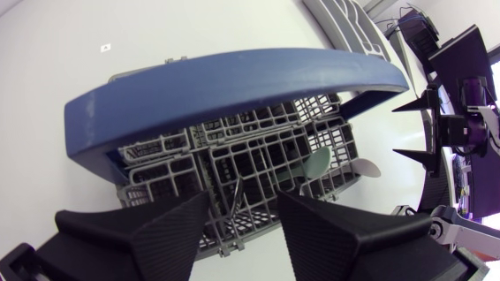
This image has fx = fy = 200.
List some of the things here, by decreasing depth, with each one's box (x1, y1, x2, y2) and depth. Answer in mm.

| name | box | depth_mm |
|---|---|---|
| white spoon | [343, 158, 381, 178] | 177 |
| green spoon | [271, 147, 331, 183] | 156 |
| gray dishwasher cutlery basket | [65, 49, 407, 259] | 148 |
| metal utensil | [230, 177, 244, 219] | 138 |

